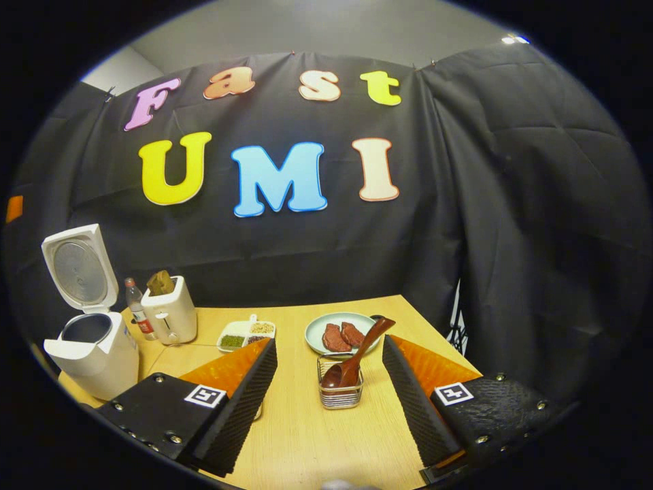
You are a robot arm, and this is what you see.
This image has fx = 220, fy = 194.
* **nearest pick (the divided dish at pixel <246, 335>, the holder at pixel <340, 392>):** The holder
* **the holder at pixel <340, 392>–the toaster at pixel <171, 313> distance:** 18.4 inches
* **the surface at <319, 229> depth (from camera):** 32.2 inches
